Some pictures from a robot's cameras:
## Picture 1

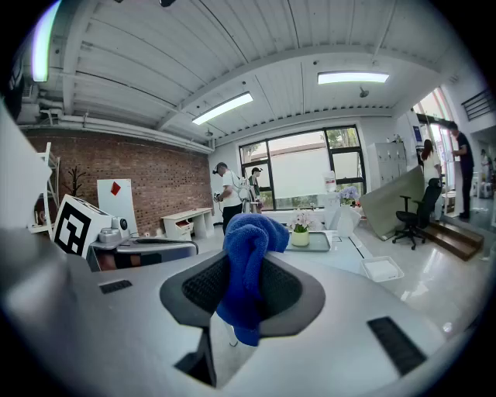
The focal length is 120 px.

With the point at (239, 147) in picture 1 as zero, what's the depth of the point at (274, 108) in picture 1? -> -1.46 m.
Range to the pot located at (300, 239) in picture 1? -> 0.60 m.
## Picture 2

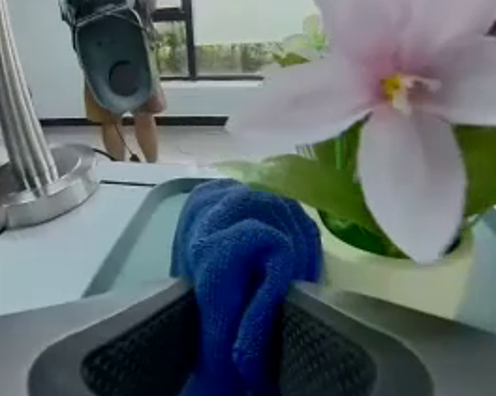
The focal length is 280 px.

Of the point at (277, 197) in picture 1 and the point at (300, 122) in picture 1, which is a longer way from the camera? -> The point at (277, 197) in picture 1.
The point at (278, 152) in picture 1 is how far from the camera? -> 3.34 m.
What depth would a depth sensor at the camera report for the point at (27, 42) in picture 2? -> 2.20 m.
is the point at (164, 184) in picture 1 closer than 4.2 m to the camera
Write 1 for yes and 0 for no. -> 1
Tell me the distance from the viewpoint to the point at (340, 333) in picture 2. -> 0.08 m.
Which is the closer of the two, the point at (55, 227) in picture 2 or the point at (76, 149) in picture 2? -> The point at (55, 227) in picture 2.
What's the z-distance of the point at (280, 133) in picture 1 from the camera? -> 3.08 m.
